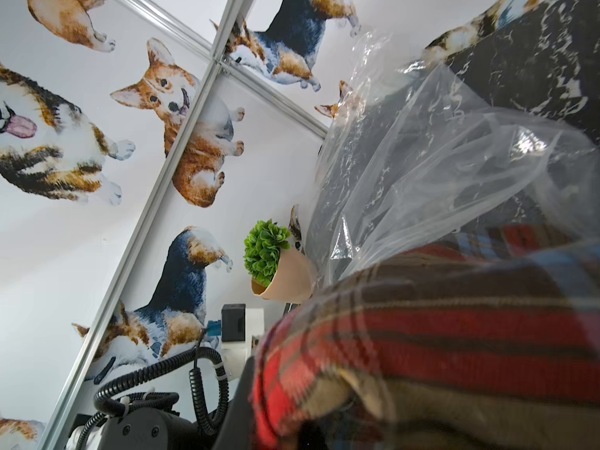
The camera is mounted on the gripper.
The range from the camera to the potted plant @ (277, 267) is 22.8 in.
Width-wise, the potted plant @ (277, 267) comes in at 5.9 in.
